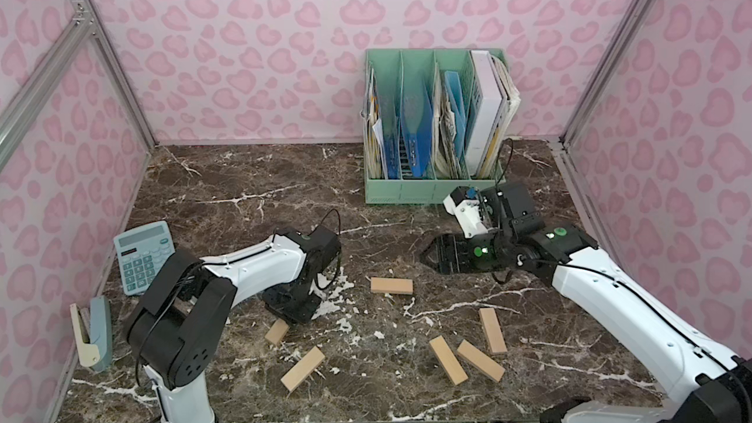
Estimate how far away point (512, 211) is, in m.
0.628
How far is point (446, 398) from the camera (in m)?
0.810
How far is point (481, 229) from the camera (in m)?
0.742
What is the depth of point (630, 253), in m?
1.028
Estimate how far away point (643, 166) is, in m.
0.988
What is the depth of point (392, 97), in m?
0.998
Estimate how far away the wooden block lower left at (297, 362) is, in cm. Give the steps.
Opposite edges: (280, 378), (314, 345)
True size ≈ 8.7 cm
Size in pixels = √((314 − 280)² + (378 − 345)²) = 47 px
Focal length ≈ 440 px
Depth = focal length × true size ÷ size in pixels = 440 × 8.7 ÷ 47 = 81.4 cm
